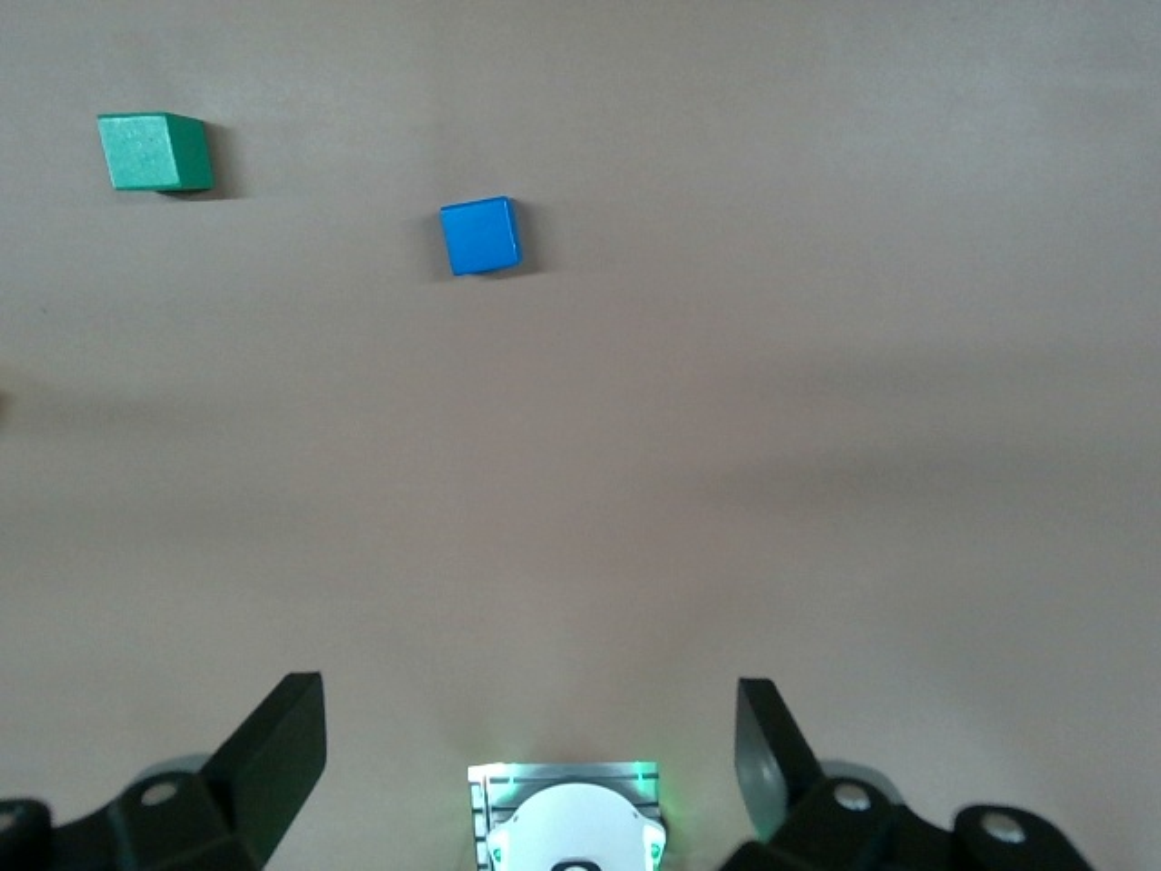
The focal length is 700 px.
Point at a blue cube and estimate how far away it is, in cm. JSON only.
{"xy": [479, 236], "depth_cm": 51.8}
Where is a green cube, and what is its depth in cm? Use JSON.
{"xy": [155, 151], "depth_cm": 48.9}
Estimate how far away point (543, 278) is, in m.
0.572
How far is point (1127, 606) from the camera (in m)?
0.678
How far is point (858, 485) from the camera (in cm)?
63.4
